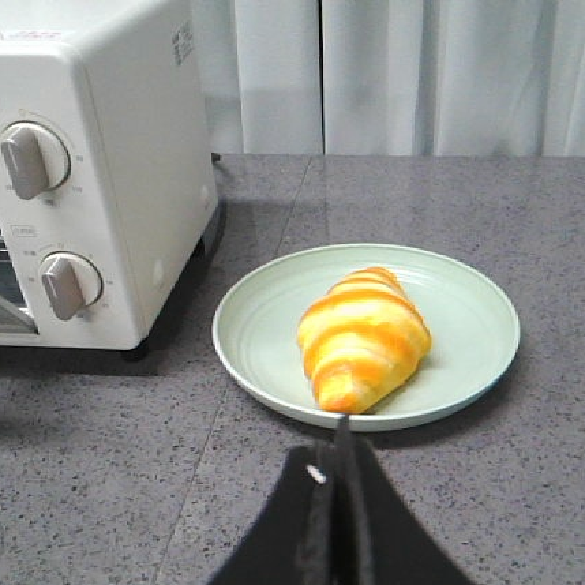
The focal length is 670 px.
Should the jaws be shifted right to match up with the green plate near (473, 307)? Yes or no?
Yes.
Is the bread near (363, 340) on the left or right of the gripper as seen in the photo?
Right.
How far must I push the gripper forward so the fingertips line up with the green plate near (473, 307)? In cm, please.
Approx. 33 centimeters.
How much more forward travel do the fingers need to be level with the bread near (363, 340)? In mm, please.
Approx. 256 millimeters.
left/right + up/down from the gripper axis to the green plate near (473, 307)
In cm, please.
10 centimeters right, 9 centimeters down.
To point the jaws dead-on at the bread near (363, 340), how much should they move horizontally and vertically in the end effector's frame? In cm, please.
2 centimeters right, 8 centimeters down.
